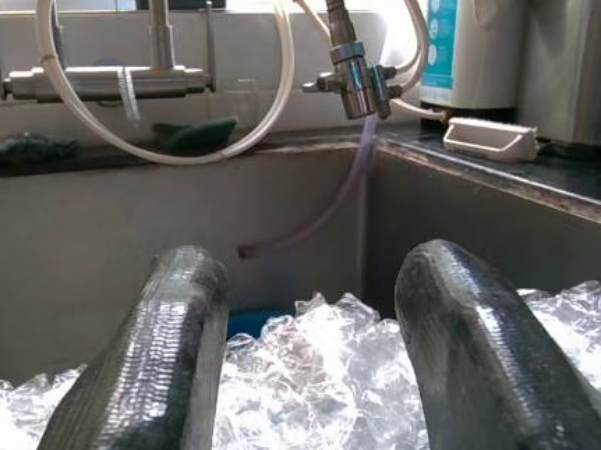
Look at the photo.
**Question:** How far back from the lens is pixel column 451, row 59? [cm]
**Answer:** 53.3

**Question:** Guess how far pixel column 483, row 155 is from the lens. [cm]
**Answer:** 45.0

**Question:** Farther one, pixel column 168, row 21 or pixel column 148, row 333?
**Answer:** pixel column 168, row 21

